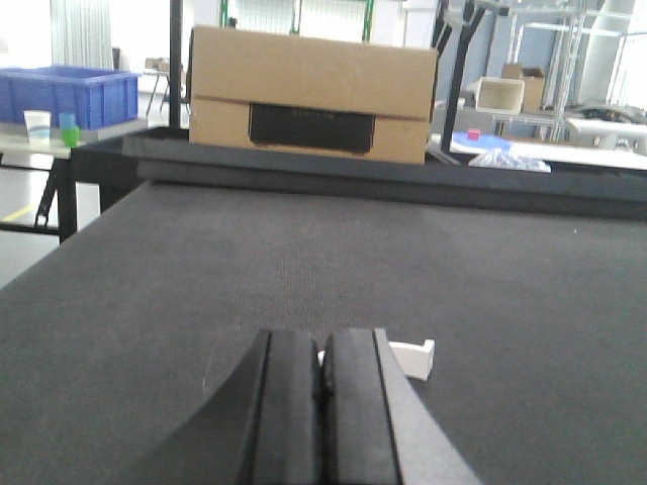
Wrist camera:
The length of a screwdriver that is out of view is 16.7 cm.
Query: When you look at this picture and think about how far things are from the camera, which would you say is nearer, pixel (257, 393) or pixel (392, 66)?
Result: pixel (257, 393)
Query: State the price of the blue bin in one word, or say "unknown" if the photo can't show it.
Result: Unknown
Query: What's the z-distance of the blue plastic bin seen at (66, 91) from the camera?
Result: 56.9in
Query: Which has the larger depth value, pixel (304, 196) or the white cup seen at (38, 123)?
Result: the white cup seen at (38, 123)
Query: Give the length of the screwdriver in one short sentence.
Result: The screwdriver is 16.7 cm long.
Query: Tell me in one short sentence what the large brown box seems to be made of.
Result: It seems to be made of cardboard.
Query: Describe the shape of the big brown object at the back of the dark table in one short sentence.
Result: It is a rectangular box shape.
